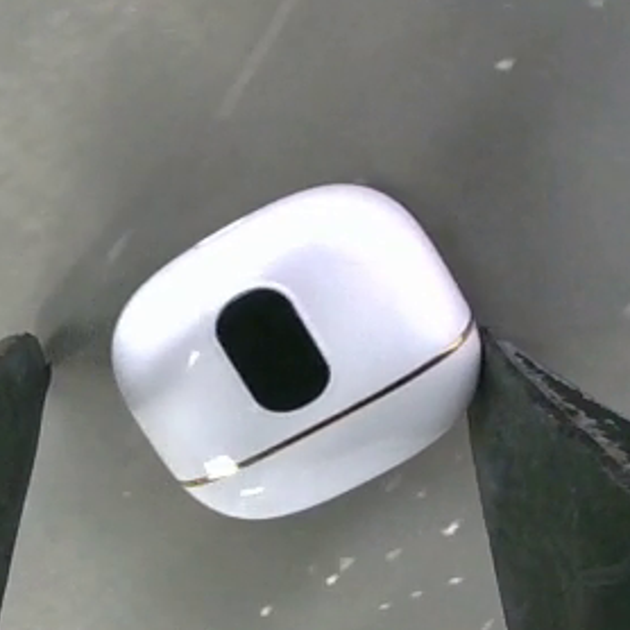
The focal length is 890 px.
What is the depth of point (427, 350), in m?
0.128
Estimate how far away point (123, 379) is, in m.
0.134
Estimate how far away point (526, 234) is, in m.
0.146
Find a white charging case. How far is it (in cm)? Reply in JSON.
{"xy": [300, 352], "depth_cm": 12.6}
